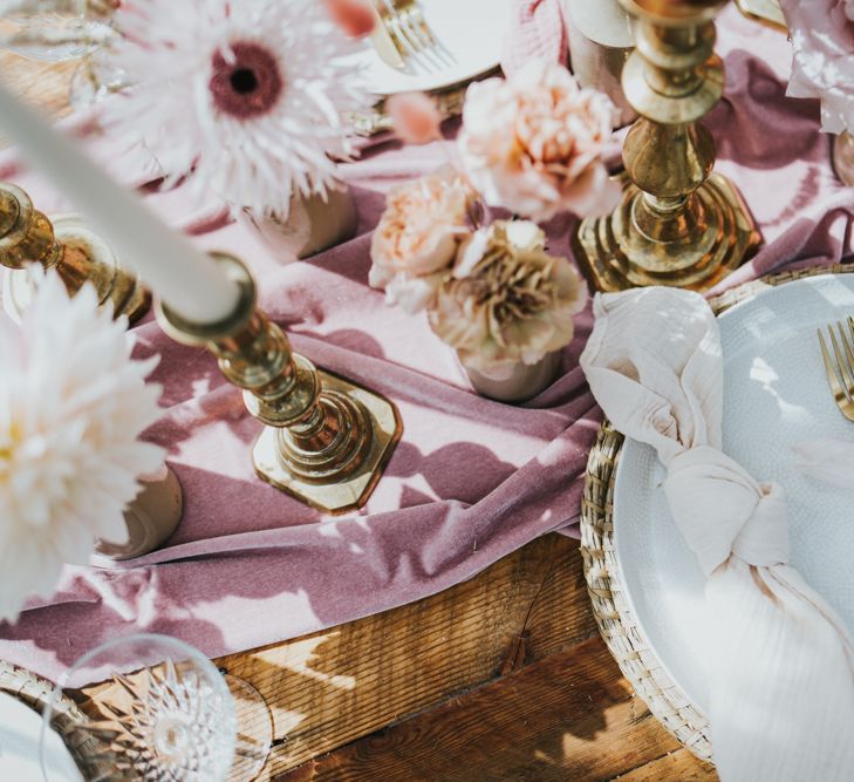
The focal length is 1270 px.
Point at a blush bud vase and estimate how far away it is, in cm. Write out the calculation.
Position in the image: (309, 223)
Edges: (261, 236), (356, 212)
Span in pixels = sqrt((356 - 261)^2 + (236 - 212)^2) = 98 px
Real span ≈ 5.7 cm
Depth = focal length * real span / span in pixels = 1270 * 5.7 / 98 = 73.9 cm
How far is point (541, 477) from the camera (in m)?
0.712
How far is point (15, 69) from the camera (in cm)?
82.7
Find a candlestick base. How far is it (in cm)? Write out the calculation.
Position in the image: (669, 242)
Edges: (575, 256), (753, 225)
Span in pixels = sqrt((753 - 575)^2 + (256 - 225)^2) = 181 px
Real span ≈ 10.5 cm
Depth = focal length * real span / span in pixels = 1270 * 10.5 / 181 = 73.7 cm
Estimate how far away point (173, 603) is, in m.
0.721
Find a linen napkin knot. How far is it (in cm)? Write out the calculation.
Position in the image: (729, 512)
Edges: (671, 461), (785, 563)
Span in pixels = sqrt((785 - 671)^2 + (563 - 461)^2) = 153 px
Real span ≈ 7.7 cm
Depth = focal length * real span / span in pixels = 1270 * 7.7 / 153 = 63.9 cm
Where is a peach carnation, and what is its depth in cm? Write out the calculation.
Position in the image: (539, 143)
Edges: (472, 85), (612, 209)
Span in pixels = sqrt((612 - 472)^2 + (209 - 85)^2) = 187 px
Real span ≈ 8.2 cm
Depth = focal length * real span / span in pixels = 1270 * 8.2 / 187 = 55.7 cm
